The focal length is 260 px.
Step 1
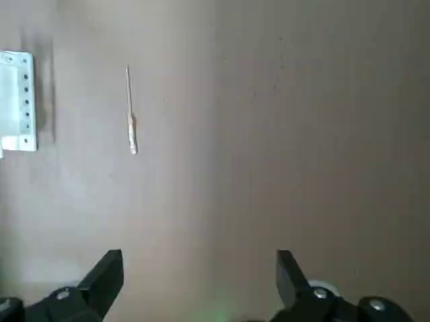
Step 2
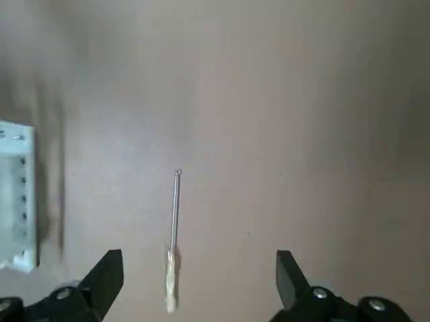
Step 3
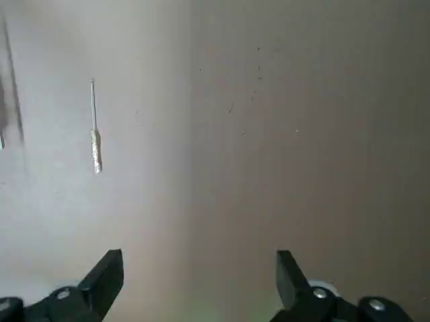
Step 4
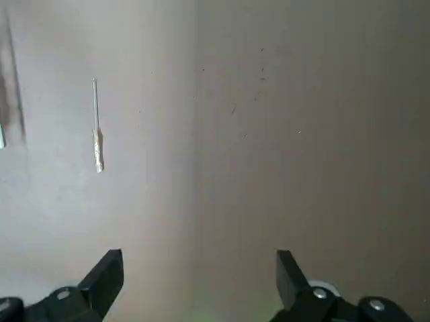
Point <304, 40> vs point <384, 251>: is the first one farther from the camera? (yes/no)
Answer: no
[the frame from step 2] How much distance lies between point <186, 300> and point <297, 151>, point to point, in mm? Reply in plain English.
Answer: In the real scene, point <186, 300> and point <297, 151> are separated by 241 mm, point to point.
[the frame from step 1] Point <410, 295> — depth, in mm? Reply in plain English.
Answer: From the lens, point <410, 295> is about 613 mm away.
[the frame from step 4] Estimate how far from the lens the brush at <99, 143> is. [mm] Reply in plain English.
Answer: Measured from the camera, the brush at <99, 143> is 554 mm away.
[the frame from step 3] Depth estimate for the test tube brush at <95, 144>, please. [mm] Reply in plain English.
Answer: The camera depth at the test tube brush at <95, 144> is 555 mm.
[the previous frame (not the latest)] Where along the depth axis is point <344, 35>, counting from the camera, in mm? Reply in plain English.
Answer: The distance from the camera to point <344, 35> is 502 mm.
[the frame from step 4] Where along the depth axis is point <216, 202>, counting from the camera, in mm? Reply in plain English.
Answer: The distance between the camera and point <216, 202> comes out to 578 mm.
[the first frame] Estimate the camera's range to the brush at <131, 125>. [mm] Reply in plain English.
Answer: From the look of it, the brush at <131, 125> is 582 mm from the camera.
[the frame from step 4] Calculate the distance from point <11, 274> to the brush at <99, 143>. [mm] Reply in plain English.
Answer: From point <11, 274> to the brush at <99, 143> it is 401 mm.
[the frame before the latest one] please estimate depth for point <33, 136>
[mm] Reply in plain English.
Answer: In camera coordinates, point <33, 136> has a depth of 554 mm.
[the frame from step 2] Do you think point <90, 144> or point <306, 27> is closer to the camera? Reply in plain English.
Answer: Out of point <90, 144> and point <306, 27>, closest to the camera is point <306, 27>.
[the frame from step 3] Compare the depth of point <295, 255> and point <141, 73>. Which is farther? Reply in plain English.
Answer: Ranking point <295, 255> and point <141, 73> by depth, the farther comes out as point <295, 255>.
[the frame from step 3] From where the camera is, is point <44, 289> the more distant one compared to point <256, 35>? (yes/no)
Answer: yes
